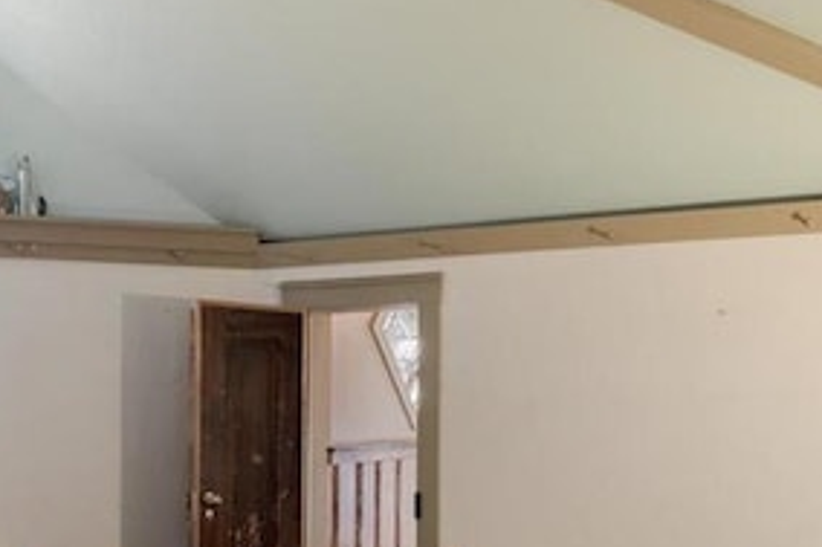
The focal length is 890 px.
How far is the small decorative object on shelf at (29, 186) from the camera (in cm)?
419.1
